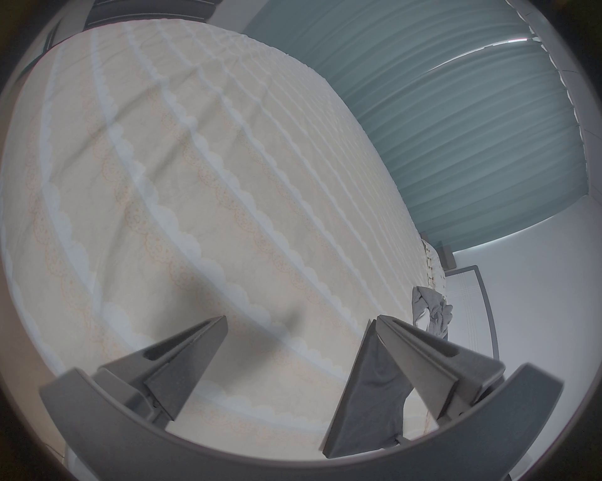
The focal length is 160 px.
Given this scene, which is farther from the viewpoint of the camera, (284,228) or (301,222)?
(301,222)

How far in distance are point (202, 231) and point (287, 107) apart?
1.100ft

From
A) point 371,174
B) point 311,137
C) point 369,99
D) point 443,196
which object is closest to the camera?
point 311,137

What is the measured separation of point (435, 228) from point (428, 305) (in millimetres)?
1289

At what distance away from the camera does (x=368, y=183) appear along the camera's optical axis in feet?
1.624

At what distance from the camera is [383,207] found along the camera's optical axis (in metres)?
0.546

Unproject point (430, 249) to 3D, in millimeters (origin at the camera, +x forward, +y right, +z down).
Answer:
(1137, 1101, 73)

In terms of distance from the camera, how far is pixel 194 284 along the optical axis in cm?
11.0

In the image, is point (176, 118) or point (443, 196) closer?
point (176, 118)

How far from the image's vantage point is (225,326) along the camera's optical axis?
94 millimetres

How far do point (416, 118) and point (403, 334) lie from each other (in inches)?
62.29

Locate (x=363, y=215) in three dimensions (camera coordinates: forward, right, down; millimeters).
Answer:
(368, 150, -60)

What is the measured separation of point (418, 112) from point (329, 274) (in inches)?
60.10

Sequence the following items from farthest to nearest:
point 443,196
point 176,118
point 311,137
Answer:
1. point 443,196
2. point 311,137
3. point 176,118

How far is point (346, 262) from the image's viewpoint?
26.0 centimetres

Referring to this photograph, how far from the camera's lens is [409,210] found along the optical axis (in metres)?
1.387

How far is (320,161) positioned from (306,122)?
0.124 m

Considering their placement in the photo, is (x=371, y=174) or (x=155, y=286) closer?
(x=155, y=286)

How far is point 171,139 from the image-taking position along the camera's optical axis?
11.9 cm

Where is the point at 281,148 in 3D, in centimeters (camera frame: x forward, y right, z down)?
(23.2, -2.9, -14.3)

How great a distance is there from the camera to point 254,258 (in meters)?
0.153

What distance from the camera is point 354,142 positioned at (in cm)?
58.4

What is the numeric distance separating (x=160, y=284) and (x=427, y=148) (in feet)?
5.451
